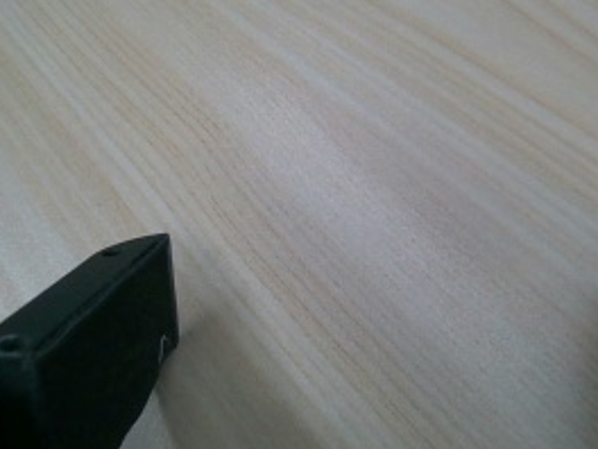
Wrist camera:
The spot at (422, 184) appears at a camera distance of 11.2 cm.
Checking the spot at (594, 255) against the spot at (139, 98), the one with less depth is the spot at (594, 255).
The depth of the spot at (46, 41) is 14.6 cm.
